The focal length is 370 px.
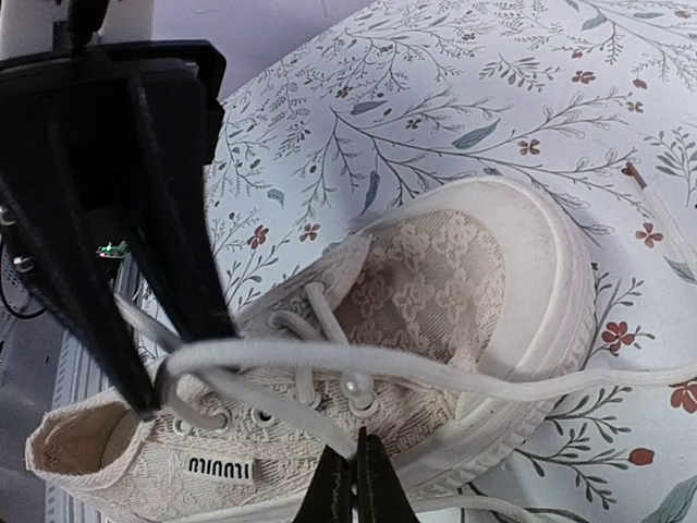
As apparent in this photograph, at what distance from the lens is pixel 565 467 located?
0.10 m

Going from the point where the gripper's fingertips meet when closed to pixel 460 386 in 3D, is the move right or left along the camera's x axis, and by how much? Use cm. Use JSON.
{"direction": "right", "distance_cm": 2.6}

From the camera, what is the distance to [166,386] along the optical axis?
0.07 meters

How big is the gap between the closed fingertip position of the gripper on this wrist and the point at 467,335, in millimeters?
45

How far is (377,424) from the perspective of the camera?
9.5 cm

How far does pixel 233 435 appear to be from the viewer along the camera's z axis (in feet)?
0.34

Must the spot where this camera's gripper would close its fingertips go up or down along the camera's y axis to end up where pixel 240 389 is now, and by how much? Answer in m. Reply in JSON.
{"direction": "up", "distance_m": 0.022}

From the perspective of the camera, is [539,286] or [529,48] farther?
[529,48]

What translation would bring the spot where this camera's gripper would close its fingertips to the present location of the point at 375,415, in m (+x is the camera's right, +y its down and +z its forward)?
(0.006, -0.009, 0.003)

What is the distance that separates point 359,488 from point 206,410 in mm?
61

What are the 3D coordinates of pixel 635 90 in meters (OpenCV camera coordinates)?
(0.175, -0.103, 0.165)

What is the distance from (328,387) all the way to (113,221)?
9.1cm

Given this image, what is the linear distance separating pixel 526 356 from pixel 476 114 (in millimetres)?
180

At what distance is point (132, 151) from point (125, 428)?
0.14 metres

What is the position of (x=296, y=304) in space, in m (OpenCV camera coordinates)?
(-0.018, 0.015, 0.125)

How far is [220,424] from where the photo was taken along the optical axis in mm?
105

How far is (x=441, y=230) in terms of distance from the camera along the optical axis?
0.395 feet

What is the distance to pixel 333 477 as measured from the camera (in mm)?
71

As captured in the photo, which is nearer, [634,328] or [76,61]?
[76,61]

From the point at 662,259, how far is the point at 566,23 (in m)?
0.23

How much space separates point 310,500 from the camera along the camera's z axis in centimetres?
6.3

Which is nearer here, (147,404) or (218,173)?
(147,404)

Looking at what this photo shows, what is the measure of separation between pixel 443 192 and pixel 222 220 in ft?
0.71

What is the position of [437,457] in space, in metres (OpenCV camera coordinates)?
(0.023, 0.053, 0.089)

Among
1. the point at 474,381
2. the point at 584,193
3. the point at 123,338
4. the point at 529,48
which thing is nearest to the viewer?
the point at 123,338

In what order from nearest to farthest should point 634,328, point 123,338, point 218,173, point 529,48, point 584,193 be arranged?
point 123,338, point 634,328, point 584,193, point 529,48, point 218,173

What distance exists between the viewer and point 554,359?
89mm
